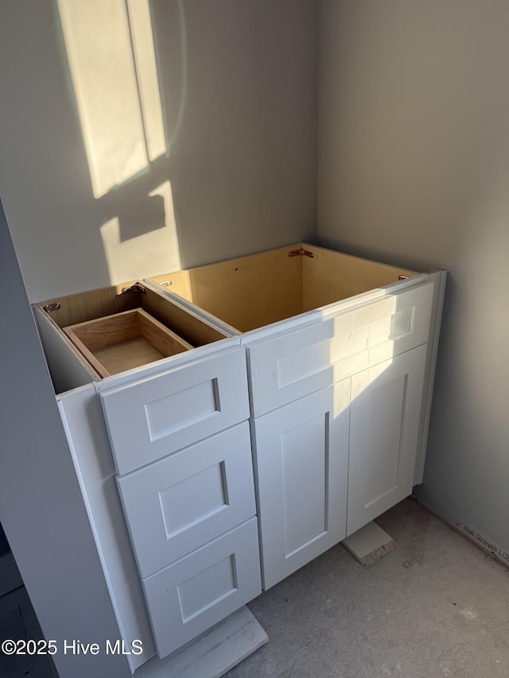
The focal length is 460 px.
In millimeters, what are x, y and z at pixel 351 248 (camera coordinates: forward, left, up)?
(1721, -362, 337)

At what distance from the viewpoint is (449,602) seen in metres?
1.43

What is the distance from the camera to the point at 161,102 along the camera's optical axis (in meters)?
1.37

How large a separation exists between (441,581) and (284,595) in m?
0.51

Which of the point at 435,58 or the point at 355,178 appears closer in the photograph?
the point at 435,58

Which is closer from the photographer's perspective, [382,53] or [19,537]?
[19,537]

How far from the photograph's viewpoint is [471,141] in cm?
126

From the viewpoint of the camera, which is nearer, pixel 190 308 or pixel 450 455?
pixel 190 308

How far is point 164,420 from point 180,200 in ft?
2.62

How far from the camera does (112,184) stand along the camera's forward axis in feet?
4.46

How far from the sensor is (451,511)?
5.48 ft

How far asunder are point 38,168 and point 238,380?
0.79 m

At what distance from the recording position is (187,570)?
1.15 metres

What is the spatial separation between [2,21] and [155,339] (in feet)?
2.80

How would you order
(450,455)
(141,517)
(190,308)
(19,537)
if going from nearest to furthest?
(19,537)
(141,517)
(190,308)
(450,455)

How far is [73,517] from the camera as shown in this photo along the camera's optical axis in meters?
0.89

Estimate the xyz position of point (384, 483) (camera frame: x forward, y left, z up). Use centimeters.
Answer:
(157, -44, -49)

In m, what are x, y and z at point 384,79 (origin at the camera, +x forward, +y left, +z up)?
(1.42, -0.40, 0.80)

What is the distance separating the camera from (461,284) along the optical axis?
1401 millimetres

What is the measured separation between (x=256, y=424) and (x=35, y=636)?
3.25 feet

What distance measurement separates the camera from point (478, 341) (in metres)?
1.41

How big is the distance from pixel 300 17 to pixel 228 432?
1366 mm

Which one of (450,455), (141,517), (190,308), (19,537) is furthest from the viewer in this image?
(450,455)
